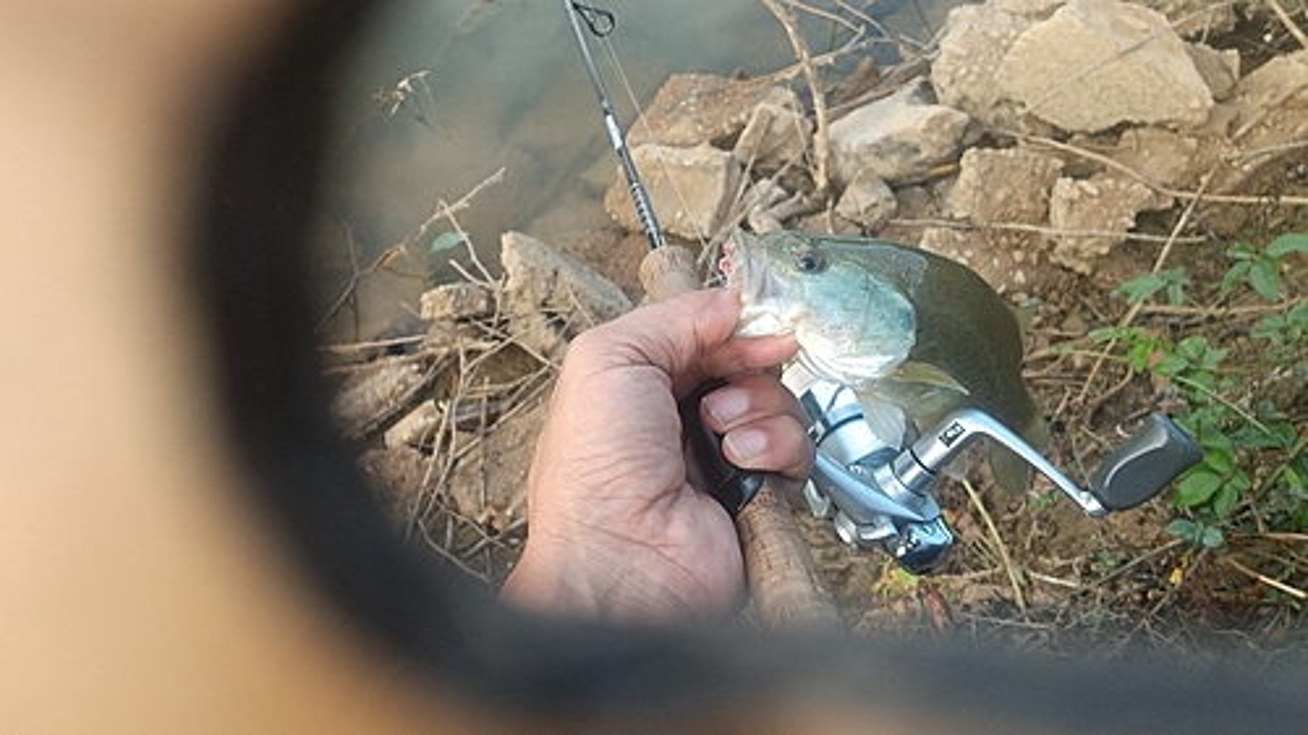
distance camera the spot at (882, 406)
Measured from the camera, the spot at (882, 406) is 582 mm away.
distance camera the fish @ (893, 333)
Measured from the camera, the fish @ (893, 333) is 582 mm away.
distance camera the spinning reel
Measured from the camera, the spinning reel is 527 mm away.
distance camera the rock @ (705, 111)
Measured from the camera, the rock @ (705, 111) is 1098 mm away.
distance camera the spot at (568, 192)
Measured from the camera, the spot at (568, 192) is 1160 mm away.
distance camera the spot at (898, 139)
Measured from the camera, the spot at (898, 139) is 931 mm away.
Depth estimate for the spot at (200, 472), please.
In this image, the depth of the spot at (200, 472) is roughly 283 mm.
Between the fish @ (893, 333) and the rock @ (705, 111), what's the distance?
From the fish @ (893, 333) to the rock @ (705, 111) it is 543 mm.
